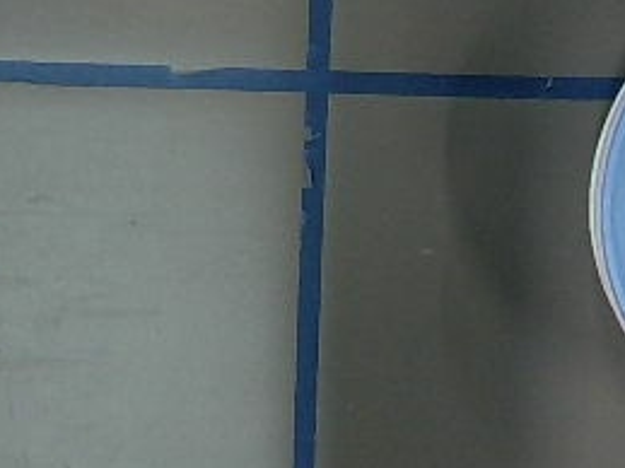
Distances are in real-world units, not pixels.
What's the distance between point x=237, y=206 and point x=440, y=404? Reply in plain English. Answer: It's about 5.1 inches.
How far does the camera sit from point x=242, y=401? Reply in plain English. Answer: Around 20.3 inches.
Along the viewing direction, how far away is point x=295, y=158? Reply in plain English. Answer: I'd say 19.5 inches.
Any idea how far point x=215, y=97 is from point x=254, y=338? Reply in plain English. Answer: Best guess: 4.4 inches.
distance point x=295, y=158 and point x=520, y=155
Reply in plain English. Answer: Approximately 4.0 inches.
depth from camera for point x=215, y=97
Reply in plain English. Answer: Around 19.3 inches.
